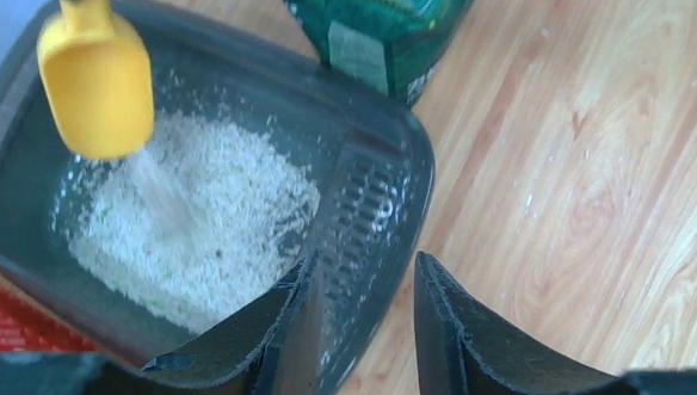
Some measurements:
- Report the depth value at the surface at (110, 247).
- Somewhere near 48.3 cm.
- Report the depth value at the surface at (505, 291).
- Somewhere near 40.4 cm.
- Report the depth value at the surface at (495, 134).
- Somewhere near 42.9 cm.
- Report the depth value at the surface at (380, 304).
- Somewhere near 35.2 cm.
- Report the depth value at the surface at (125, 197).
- Somewhere near 48.9 cm.
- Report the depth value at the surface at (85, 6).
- Somewhere near 26.9 cm.
